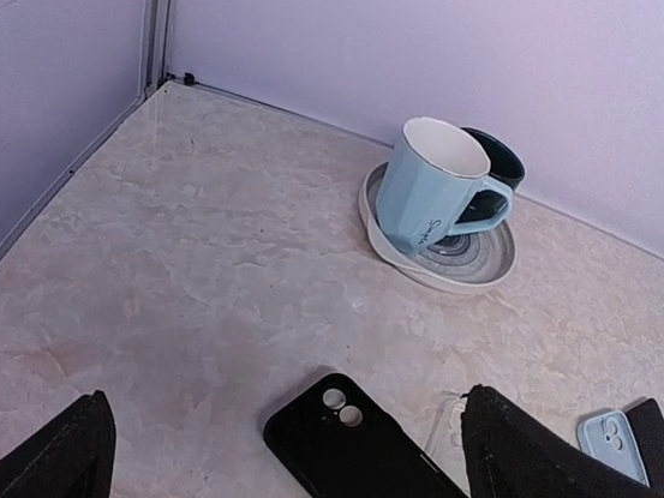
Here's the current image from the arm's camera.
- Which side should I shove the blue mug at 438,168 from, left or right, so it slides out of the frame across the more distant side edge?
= right
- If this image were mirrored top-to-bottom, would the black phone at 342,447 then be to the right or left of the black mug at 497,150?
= left
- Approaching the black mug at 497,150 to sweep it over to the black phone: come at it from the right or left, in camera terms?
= right
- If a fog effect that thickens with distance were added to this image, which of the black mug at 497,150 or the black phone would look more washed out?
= the black mug
